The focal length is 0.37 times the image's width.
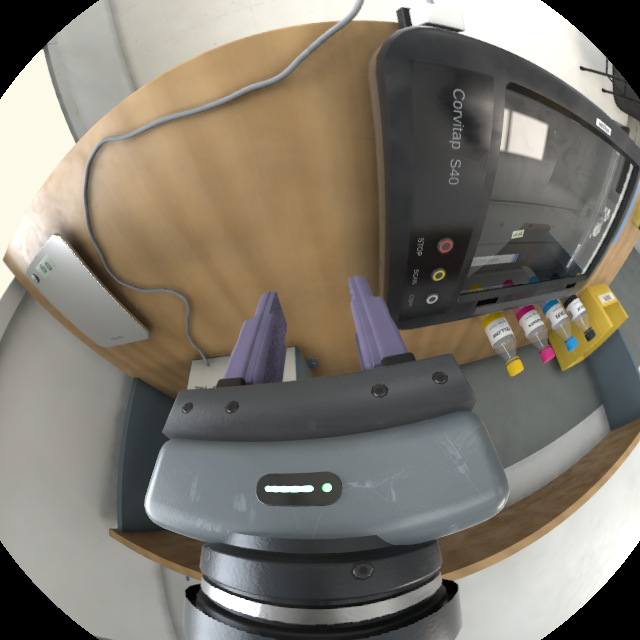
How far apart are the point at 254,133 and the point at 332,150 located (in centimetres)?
6.2

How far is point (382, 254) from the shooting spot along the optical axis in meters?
0.219

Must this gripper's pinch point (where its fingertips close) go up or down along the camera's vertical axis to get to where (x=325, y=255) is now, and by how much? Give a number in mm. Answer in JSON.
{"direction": "up", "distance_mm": 56}

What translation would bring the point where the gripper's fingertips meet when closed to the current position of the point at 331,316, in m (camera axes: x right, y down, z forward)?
(0.018, 0.007, 0.168)

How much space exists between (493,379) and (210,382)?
0.660 m

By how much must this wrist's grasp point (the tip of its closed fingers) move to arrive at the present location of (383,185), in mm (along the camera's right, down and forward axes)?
(52, -93, 4)

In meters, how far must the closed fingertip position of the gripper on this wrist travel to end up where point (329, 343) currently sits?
0.232

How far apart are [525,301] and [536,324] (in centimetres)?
7.6

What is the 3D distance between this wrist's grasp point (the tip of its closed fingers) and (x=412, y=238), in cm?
9.5

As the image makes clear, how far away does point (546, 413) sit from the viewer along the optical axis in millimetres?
386

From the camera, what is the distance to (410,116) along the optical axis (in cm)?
9.4

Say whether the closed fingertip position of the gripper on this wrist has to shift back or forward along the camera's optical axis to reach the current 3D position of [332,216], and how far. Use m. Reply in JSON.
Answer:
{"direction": "forward", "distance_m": 0.048}

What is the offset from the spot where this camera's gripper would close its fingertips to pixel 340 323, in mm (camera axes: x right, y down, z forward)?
(32, 17, 183)

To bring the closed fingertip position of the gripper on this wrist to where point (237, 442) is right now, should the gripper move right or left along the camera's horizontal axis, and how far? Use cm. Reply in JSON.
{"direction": "left", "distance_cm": 2.0}

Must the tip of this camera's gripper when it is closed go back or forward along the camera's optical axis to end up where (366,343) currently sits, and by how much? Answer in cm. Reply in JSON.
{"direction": "back", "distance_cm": 6.1}

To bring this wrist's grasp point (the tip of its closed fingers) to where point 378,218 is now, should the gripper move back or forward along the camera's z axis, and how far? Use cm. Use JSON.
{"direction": "forward", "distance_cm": 5.2}

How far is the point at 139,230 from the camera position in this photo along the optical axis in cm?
17.9

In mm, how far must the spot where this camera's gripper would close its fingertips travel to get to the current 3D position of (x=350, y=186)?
109

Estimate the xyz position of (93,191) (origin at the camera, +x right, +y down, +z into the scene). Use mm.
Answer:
(-224, -127, 128)

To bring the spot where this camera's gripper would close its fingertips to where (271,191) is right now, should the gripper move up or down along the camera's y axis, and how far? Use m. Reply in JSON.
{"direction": "up", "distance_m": 0.098}
